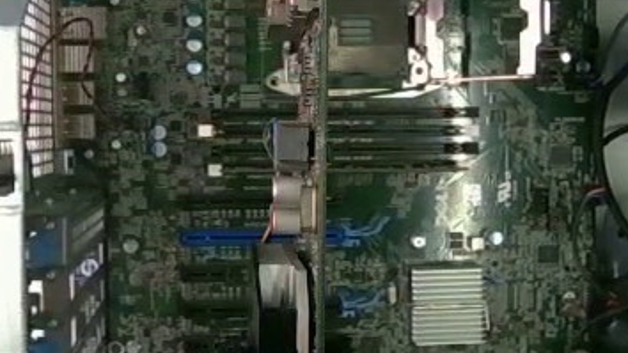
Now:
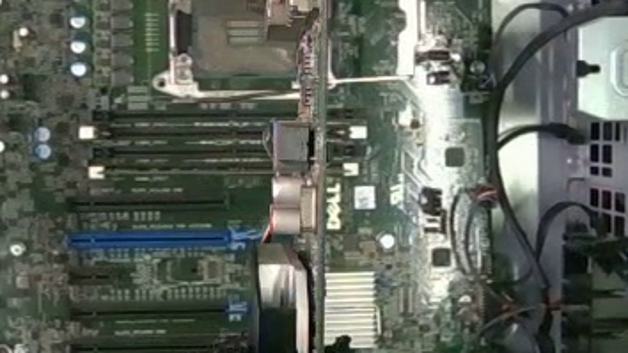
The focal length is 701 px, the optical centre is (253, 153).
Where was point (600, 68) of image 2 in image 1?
out of view
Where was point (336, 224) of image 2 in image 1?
[443, 221]
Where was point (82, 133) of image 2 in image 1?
[200, 132]
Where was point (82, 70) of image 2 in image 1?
[198, 68]
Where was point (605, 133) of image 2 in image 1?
out of view
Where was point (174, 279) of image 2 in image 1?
hidden
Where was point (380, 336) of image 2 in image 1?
[488, 332]
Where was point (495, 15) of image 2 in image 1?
[602, 14]
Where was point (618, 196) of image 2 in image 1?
out of view
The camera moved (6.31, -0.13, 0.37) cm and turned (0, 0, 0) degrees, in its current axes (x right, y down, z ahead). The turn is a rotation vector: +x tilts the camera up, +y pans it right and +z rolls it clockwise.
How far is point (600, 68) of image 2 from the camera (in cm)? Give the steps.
Same point in image 1: out of view, so can't triangulate
Depth: about 32.4 cm
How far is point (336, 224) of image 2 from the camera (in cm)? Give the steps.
Same point in image 1: (443, 221)
Lens distortion: small
Without the rotation = (443, 221) rotated by (0, 0, 0) degrees = (443, 221)
Shift in x = 443 - 336 = 107 px
Pixels from centre = 443 - 253 = 190 px
Depth = (focal length * move right - pixels from centre * move ahead) / shift = (701 * 6.31 - 190 * 0.37) / 107 = (4423.31 - 70.3) / 107 = 4353.01 / 107 = 40.7 cm
